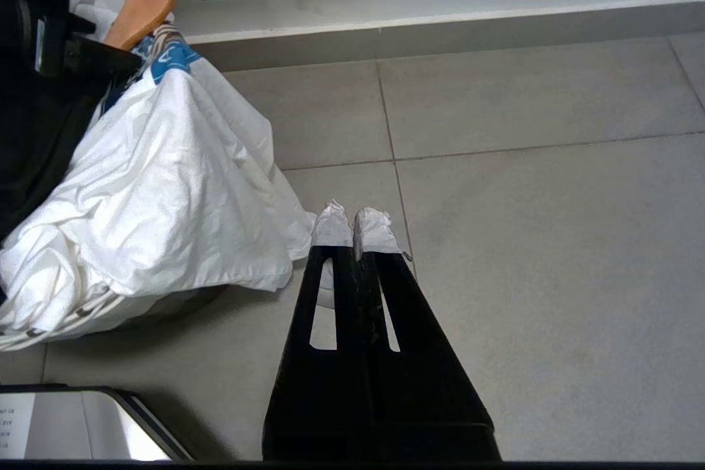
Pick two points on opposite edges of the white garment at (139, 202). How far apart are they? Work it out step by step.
Physical size ≈ 17.7 cm
Edges: (121, 97), (156, 294)
Apparent size = √((156 − 121)² + (294 − 97)²) = 200 px
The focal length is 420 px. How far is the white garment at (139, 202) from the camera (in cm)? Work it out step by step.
Depth = focal length × physical size ÷ apparent size = 420 × 17.7 ÷ 200 = 37.2 cm
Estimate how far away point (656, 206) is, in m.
0.746
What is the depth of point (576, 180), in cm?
76.4
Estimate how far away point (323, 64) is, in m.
0.870
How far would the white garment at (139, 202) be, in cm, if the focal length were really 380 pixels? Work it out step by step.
Depth = focal length × physical size ÷ apparent size = 380 × 17.7 ÷ 200 = 33.6 cm
